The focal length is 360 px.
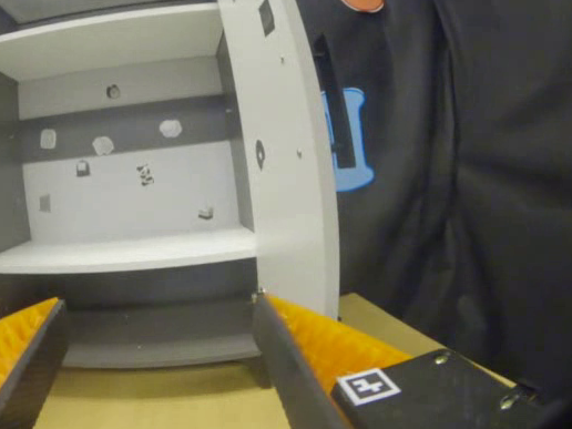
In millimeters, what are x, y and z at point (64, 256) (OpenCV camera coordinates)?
(-376, 99, 533)

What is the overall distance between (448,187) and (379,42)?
1.786 ft

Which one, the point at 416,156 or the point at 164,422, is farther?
the point at 416,156

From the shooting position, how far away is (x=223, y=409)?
0.551m

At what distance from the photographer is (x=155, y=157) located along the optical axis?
30.25 inches

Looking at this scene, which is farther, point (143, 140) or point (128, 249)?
point (143, 140)

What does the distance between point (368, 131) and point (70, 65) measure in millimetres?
807

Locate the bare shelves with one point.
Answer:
(121, 254)

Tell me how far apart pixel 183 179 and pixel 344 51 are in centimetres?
62.6

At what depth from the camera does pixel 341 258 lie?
3.433 ft

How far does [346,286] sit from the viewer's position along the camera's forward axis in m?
1.076

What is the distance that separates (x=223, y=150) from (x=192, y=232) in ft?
0.750

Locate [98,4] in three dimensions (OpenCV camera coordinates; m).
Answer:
(-0.392, -0.540, 0.586)

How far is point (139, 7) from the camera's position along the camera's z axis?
645 millimetres

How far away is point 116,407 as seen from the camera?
1.689ft

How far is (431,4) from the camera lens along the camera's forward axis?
99.0 cm

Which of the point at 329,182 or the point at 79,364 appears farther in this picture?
the point at 79,364

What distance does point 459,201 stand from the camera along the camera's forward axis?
107.3 cm
